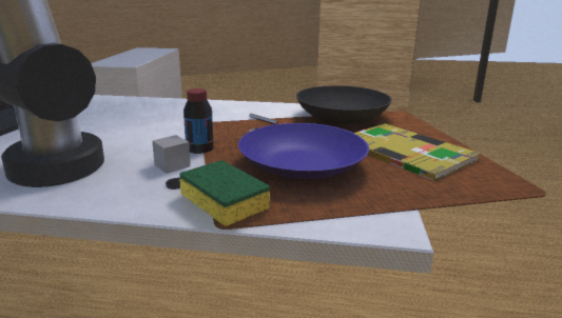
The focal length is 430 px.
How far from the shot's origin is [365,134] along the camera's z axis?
710mm

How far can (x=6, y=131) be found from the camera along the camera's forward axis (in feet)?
2.364

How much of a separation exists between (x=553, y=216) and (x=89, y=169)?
176.8cm

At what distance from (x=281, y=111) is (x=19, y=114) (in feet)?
1.565

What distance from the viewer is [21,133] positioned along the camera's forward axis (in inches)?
21.41

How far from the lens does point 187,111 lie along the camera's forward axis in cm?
62.7

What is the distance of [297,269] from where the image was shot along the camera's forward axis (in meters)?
1.389

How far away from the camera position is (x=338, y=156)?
62.9 centimetres

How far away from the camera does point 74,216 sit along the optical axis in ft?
1.572

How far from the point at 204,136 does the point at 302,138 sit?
15.4 centimetres

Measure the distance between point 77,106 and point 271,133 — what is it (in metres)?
0.281

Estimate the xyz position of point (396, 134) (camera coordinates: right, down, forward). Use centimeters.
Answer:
(19.1, -4.2, 71.2)

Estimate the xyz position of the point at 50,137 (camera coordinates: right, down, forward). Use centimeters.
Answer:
(-30.2, -2.8, 54.4)

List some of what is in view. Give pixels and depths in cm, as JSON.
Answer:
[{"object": "sponge", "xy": [225, 192], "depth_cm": 47.2}, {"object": "cube", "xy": [171, 154], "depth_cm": 58.2}, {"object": "bowl", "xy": [343, 101], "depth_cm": 88.0}, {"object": "bottle", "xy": [198, 121], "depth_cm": 62.9}]

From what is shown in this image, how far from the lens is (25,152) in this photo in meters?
0.554
